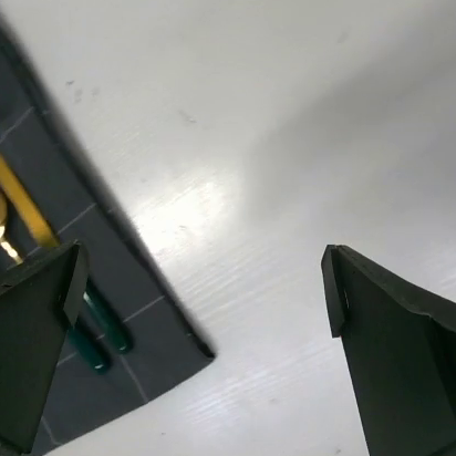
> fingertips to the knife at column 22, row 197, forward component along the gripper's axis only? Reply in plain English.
Looks like 14.0 centimeters.
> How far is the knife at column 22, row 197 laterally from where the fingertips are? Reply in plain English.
Around 15.2 centimeters left.
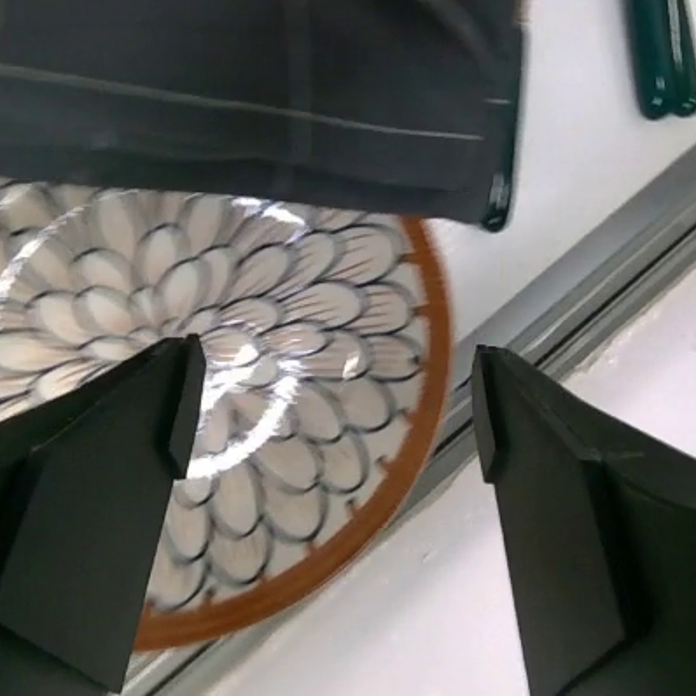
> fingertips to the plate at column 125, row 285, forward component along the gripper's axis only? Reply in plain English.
Looks like 7.4 centimeters.
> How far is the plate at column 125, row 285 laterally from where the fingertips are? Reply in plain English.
Around 8.0 centimeters left.
